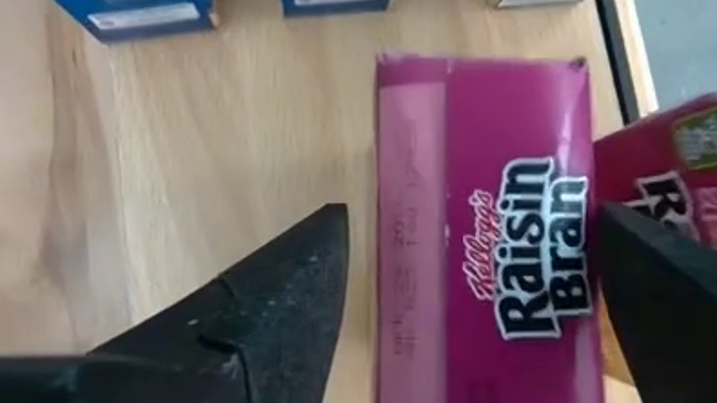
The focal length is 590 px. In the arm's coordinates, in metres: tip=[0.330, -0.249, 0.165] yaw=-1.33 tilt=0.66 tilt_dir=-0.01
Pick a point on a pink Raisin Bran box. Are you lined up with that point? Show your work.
Pink Raisin Bran box: at (487, 247)
Going straight down, the gripper lands at: (486, 235)
Offset right in the image ≈ -0.003 m
Offset up in the image ≈ -0.002 m
Image right, in the arm's axes = (cos(yaw), sin(yaw)) = (cos(-1.33), sin(-1.33)) = (0.238, -0.971)
Image up, in the arm's axes = (-sin(yaw), cos(yaw)) = (0.971, 0.238)
Move = offset right × image right + offset up × image up = -0.003 × (0.238, -0.971) + (-0.002) × (0.971, 0.238) = (-0.003, 0.002) m
Target = tip + move = (0.330, -0.249) + (-0.003, 0.002) = (0.327, -0.247) m
Length of the move = √((-0.003)² + 0.002²) = 0.004 m
Lined up (within 0.02 m)? 0.004 < 0.02, so yes
